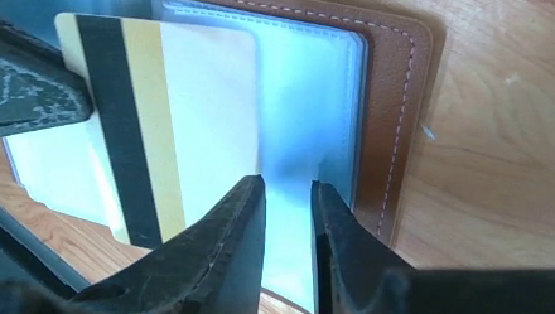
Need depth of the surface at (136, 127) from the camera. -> around 6.2 in
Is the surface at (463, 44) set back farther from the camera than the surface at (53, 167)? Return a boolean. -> false
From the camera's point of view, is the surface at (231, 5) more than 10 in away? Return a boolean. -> false
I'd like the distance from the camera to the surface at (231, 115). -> around 5.8 in
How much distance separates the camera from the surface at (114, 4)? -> around 5.9 in
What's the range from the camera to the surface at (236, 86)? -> around 5.6 in
